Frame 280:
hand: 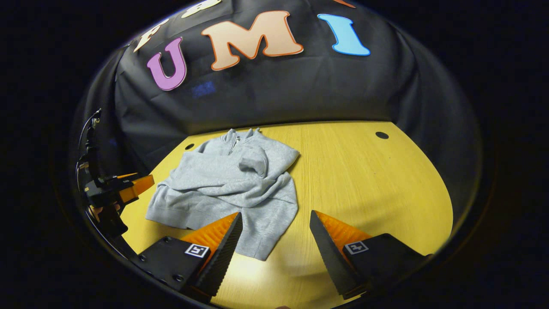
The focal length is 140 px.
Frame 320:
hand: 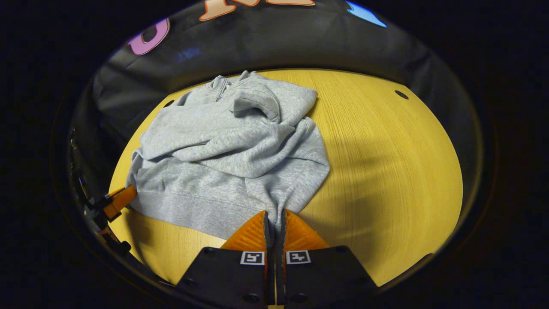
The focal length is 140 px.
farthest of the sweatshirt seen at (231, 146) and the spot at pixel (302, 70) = the spot at pixel (302, 70)
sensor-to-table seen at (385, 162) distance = 15.9 centimetres
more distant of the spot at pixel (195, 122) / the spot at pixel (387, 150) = the spot at pixel (195, 122)
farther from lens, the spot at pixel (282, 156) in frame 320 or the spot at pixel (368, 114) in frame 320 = the spot at pixel (368, 114) in frame 320
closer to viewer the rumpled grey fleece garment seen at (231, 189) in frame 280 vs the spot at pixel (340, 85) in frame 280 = the rumpled grey fleece garment seen at (231, 189) in frame 280
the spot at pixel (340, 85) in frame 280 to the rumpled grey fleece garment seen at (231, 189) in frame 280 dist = 55.1 centimetres
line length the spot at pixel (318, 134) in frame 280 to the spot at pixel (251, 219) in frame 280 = 39.8 centimetres
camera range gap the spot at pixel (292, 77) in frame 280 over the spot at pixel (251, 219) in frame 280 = 20.8 centimetres
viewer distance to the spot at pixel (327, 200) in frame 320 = 14.9 centimetres
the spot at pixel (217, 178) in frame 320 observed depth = 16.5 centimetres
